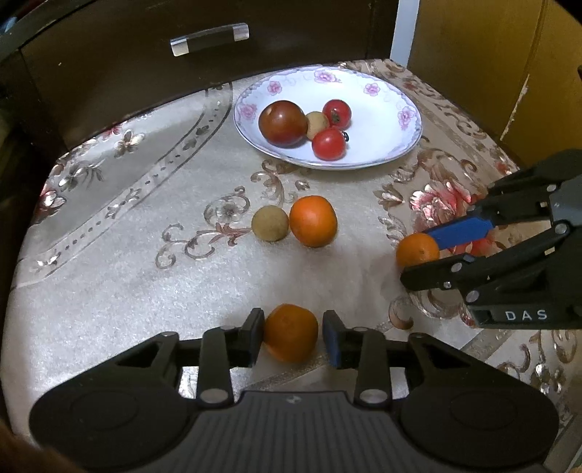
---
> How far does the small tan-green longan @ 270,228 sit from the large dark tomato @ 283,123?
Somewhere around 93 mm.
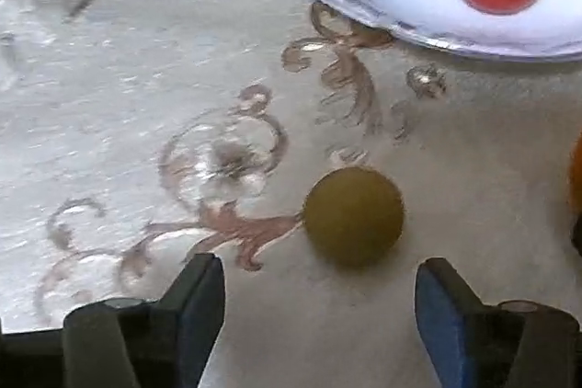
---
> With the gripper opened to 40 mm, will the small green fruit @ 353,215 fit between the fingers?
yes
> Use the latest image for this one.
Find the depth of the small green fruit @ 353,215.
Maybe 169 mm.
